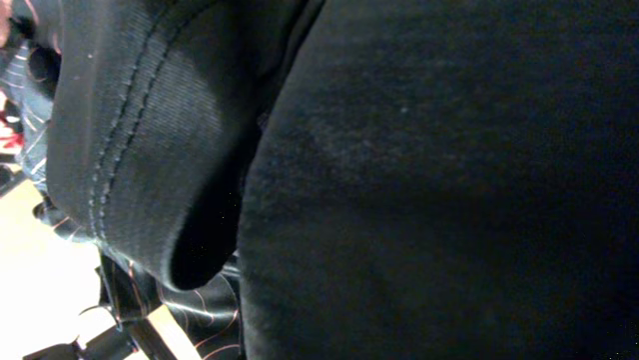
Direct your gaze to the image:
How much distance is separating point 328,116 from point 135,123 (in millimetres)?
60

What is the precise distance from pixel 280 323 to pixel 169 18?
0.080 metres

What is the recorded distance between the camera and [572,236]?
4.6 centimetres

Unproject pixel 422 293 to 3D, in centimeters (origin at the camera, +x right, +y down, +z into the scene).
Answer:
(1.7, 1.8, 5.1)

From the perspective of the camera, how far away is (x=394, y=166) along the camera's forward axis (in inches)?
2.14

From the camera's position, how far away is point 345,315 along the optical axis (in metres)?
0.056

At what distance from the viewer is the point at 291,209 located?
0.059m

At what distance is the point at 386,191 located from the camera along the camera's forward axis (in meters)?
0.054

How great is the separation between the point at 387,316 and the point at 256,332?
0.082ft

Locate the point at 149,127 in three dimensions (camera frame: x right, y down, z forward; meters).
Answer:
(-0.045, -0.014, 0.087)

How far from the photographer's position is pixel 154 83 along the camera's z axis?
8.7 centimetres

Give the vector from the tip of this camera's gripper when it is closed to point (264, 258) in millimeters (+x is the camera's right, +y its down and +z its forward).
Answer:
(-9, -20, -35)

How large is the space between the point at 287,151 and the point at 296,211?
0.44 inches

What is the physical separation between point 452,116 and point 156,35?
0.078 m

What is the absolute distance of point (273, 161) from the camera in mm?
60

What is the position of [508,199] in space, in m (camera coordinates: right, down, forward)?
(0.029, 0.003, 0.049)

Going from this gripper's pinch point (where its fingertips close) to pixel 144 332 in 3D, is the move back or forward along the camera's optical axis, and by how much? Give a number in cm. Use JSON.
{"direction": "forward", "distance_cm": 44.0}

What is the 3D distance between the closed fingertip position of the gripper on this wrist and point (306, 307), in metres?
0.038

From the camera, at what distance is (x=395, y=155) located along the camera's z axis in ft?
0.178

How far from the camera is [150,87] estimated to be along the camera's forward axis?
8.7 centimetres
